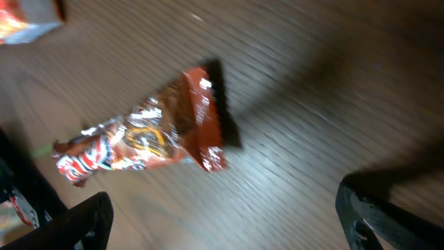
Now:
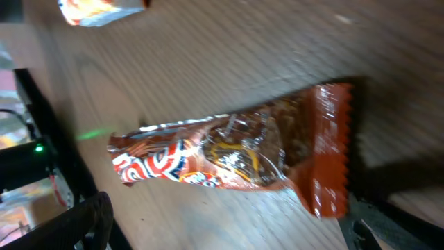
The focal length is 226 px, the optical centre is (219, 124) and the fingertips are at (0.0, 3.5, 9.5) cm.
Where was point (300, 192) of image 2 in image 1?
[192, 156]
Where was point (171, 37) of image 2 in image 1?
[89, 45]
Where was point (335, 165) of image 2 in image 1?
[211, 129]
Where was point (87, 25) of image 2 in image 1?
[14, 43]
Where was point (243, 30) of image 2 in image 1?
[138, 33]
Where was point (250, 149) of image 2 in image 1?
[154, 129]
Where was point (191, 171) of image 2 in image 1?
[118, 157]
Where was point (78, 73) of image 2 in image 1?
[20, 90]
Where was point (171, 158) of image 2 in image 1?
[98, 150]
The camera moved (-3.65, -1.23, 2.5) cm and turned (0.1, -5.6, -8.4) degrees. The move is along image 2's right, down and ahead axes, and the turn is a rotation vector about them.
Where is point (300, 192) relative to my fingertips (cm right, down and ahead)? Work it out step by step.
Same point in image 1: (192, 156)
Lens distortion: small
Without the rotation = (192, 156) rotated by (-0.1, 5.6, 8.4) degrees = (210, 154)
Shift in x = 210 − 300 = -90 px
Pixels from centre = 210 − 219 = -9 px
Depth = (focal length × move right − pixels from centre × move ahead) / shift = (226 × (-3.65) − (-9) × 2.5) / (-90) = (-824.9 − (-22.5)) / (-90) = -802.4 / (-90) = 8.9 cm
Right of the camera = (x − centre x) × depth / focal length = (300 − 219) × 8.9 / 226 = 3.2 cm
Down from the camera = (y − centre y) × depth / focal length = (192 − 124) × 8.9 / 226 = 2.7 cm
From the fingertips = (right, down, depth) − fingertips = (3.2, 2.7, 8.9) − (0.0, 3.5, 9.5) = (3.2, -0.8, -0.6) cm
Is that point where the fingertips would close? maybe
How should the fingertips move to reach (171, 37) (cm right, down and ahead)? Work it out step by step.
Same point in image 1: (89, 45)
Lens distortion: small
Without the rotation = (89, 45) rotated by (-0.1, 5.6, 8.4) degrees = (129, 33)
Shift in x = 129 − 171 = -42 px
Pixels from centre = 129 − 219 = -90 px
Depth = (focal length × move right − pixels from centre × move ahead) / shift = (226 × (-3.65) − (-90) × 2.5) / (-42) = (-824.9 − (-225)) / (-42) = -599.9 / (-42) = 14.3 cm
Right of the camera = (x − centre x) × depth / focal length = (171 − 219) × 14.3 / 226 = -3.0 cm
Down from the camera = (y − centre y) × depth / focal length = (37 − 124) × 14.3 / 226 = -5.5 cm
From the fingertips = (right, down, depth) − fingertips = (-3.0, -5.5, 14.3) − (0.0, 3.5, 9.5) = (-3.0, -9.0, 4.8) cm
Is that point where the fingertips would close? no
